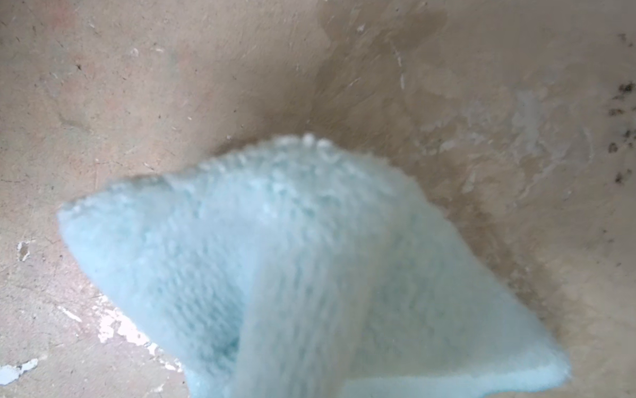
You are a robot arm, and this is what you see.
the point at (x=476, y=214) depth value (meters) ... 0.160
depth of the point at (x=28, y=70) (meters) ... 0.141
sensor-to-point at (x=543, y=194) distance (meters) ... 0.160
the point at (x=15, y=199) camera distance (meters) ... 0.149
